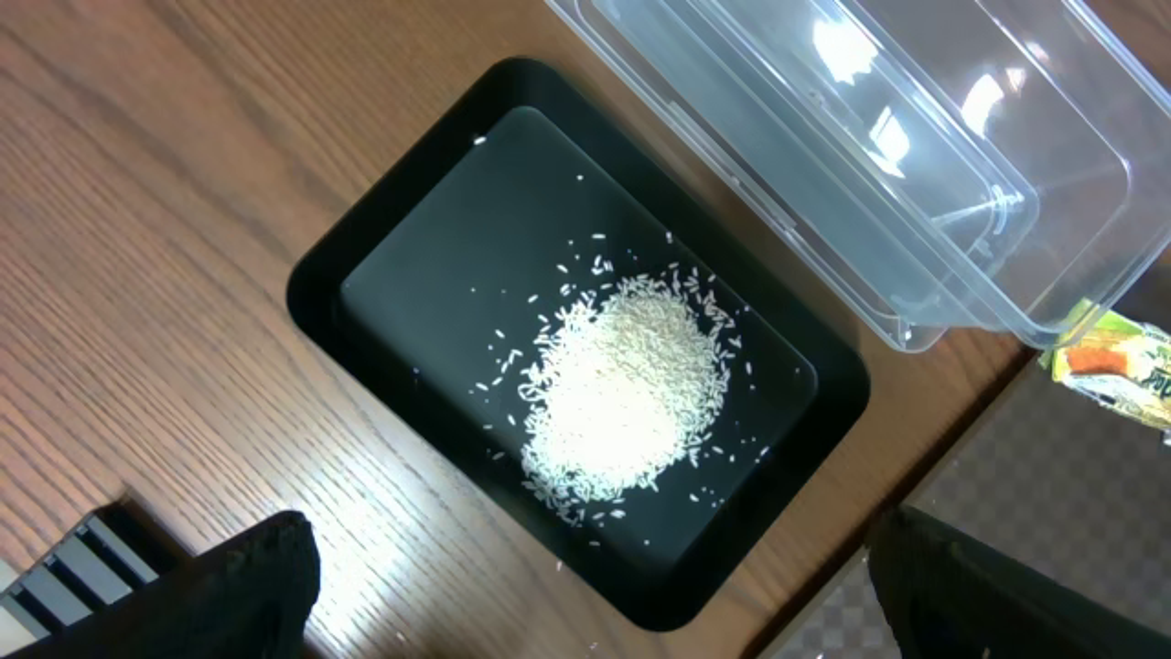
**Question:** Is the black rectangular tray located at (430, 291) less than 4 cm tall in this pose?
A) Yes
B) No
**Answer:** A)

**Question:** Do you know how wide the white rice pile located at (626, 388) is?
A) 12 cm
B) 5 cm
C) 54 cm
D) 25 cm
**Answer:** A)

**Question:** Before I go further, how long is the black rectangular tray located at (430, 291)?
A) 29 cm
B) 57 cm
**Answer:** A)

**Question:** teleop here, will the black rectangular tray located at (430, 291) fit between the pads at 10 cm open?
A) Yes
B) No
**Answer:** B)

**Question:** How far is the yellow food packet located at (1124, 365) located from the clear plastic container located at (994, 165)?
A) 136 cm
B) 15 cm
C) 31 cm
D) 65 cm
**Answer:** B)

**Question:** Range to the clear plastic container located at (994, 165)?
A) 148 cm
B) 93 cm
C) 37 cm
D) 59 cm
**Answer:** C)

